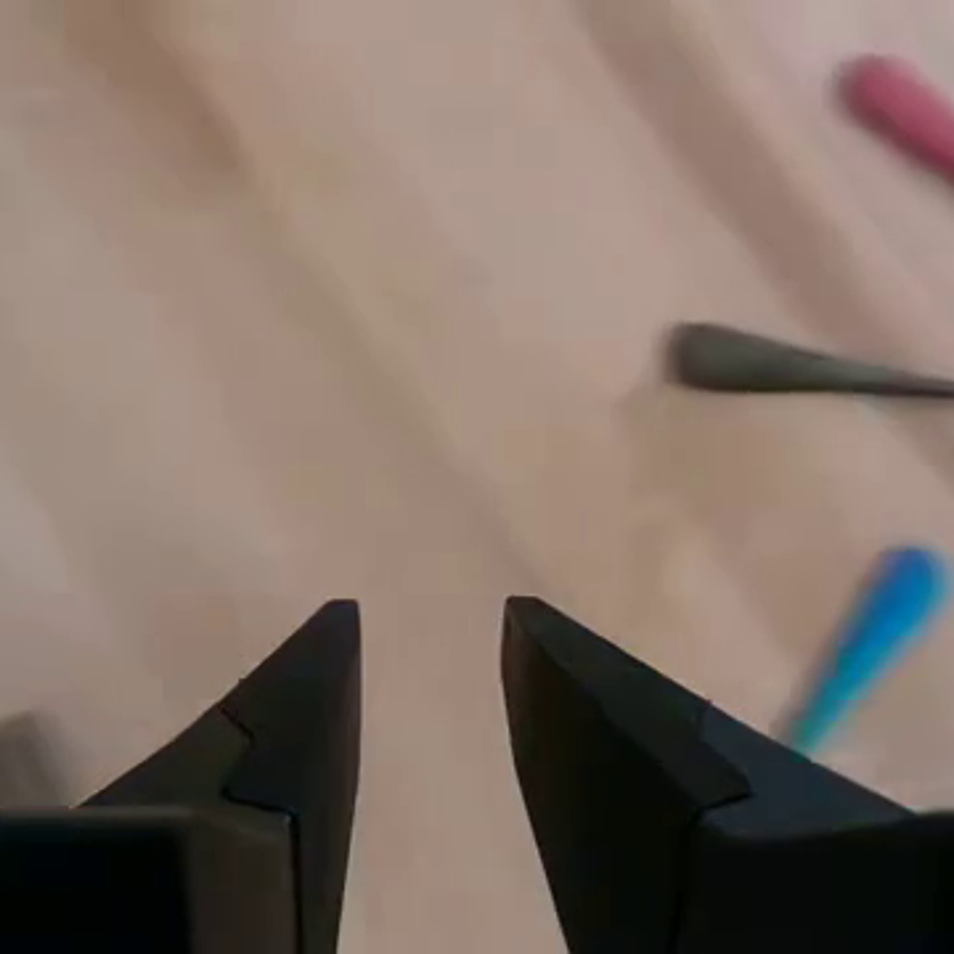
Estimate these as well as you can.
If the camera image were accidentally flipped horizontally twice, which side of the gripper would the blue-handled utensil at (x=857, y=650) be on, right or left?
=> right
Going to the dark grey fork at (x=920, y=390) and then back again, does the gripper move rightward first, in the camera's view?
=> yes
